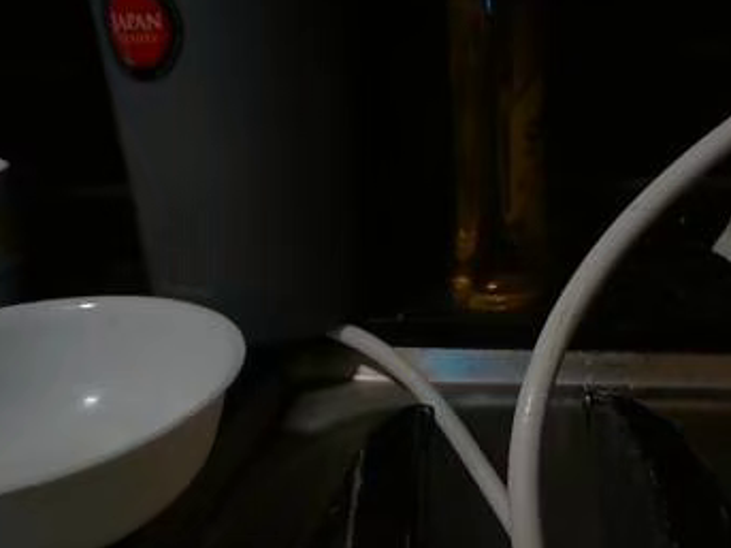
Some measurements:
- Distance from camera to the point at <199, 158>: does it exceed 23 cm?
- Yep
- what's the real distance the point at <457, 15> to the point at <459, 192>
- 9.1 cm
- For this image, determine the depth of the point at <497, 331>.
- 45.2 cm
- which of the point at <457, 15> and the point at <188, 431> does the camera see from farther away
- The point at <457, 15>
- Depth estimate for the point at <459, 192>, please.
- 45.7 cm
